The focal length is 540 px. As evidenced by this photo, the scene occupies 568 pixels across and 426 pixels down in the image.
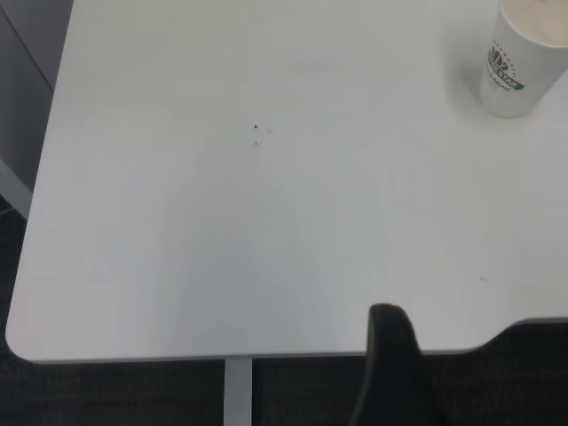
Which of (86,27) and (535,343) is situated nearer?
(86,27)

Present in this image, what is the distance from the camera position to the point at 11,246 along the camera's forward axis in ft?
4.680

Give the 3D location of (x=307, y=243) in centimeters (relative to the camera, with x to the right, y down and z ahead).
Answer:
(1.7, 2.3, 51.9)

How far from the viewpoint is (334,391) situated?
1218 millimetres

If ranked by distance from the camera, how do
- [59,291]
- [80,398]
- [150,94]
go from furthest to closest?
[80,398] → [150,94] → [59,291]

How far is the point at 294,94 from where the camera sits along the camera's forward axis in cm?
59.8

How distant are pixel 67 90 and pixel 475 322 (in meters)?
0.487

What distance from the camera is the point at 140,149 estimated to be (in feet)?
1.873

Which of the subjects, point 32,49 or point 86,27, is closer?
point 86,27

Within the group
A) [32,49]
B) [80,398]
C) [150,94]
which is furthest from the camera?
[80,398]

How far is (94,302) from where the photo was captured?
498 mm

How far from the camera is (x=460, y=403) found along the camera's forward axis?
1.211m

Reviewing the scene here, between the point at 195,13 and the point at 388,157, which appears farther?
the point at 195,13

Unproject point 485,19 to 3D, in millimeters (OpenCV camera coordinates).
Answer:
(228, -234, 639)

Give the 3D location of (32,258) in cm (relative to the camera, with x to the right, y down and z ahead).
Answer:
(-24.3, 3.7, 51.8)

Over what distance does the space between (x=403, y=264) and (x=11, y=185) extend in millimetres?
489

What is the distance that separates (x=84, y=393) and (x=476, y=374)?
2.903 ft

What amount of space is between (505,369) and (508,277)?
0.845 meters

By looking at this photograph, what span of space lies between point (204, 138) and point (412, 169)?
21.8 centimetres

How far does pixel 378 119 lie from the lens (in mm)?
580

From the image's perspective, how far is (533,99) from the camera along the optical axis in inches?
21.88

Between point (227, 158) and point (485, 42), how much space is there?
1.061 feet

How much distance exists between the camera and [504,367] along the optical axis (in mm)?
1242
